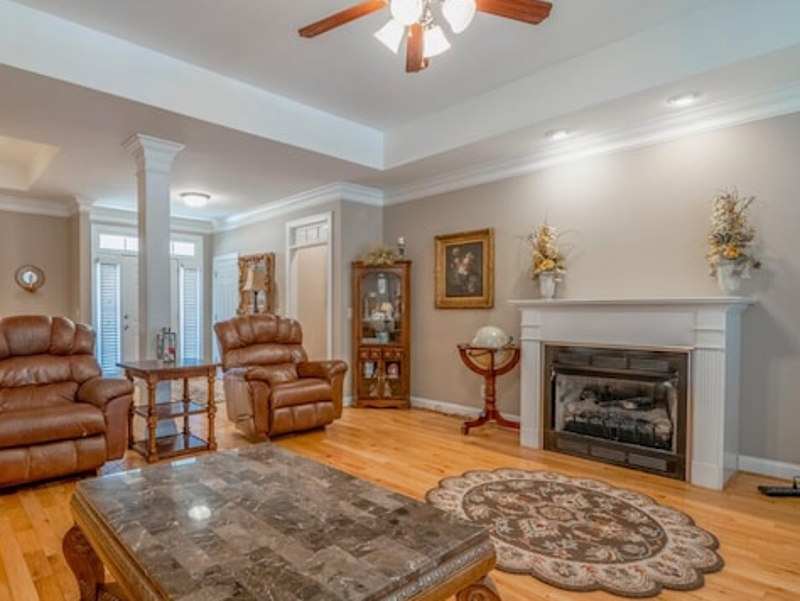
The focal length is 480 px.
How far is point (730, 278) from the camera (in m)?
3.40
